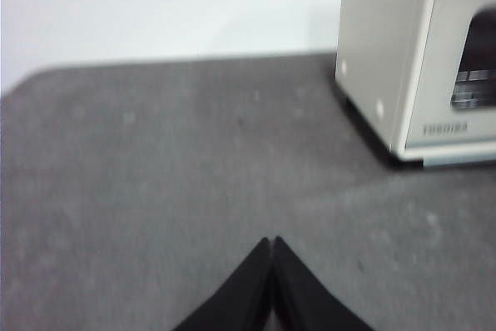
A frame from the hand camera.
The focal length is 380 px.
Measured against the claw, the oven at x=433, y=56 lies right.
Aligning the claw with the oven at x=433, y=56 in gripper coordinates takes 4.9 in to the right and 1.6 in up.
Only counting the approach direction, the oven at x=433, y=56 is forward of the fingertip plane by 7.8 in.
